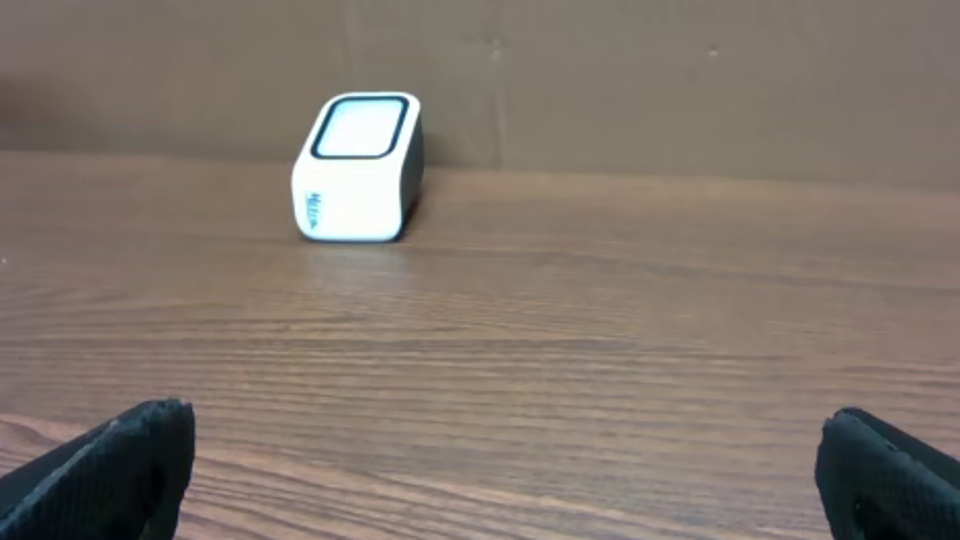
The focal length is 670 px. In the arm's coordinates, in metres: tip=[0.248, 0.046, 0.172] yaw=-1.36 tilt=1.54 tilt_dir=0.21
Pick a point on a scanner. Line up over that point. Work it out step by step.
Scanner: at (359, 166)
Where the gripper would land: below the image
Gap right in the image ≈ -0.121 m
Gap up in the image ≈ 0.407 m
Image right, in the arm's axes = (cos(yaw), sin(yaw)) = (cos(-1.36), sin(-1.36)) = (0.209, -0.978)
Image up, in the arm's axes = (-sin(yaw), cos(yaw)) = (0.978, 0.209)
Move = gap right × image right + gap up × image up = -0.121 × (0.209, -0.978) + 0.407 × (0.978, 0.209) = (0.373, 0.203) m
Goal = tip + move = (0.248, 0.046) + (0.373, 0.203) = (0.621, 0.249) m
Length of the move = √(0.373² + 0.203²) = 0.425 m
Lined up before moving (within 0.02 m)? 0.425 ≥ 0.02, so no
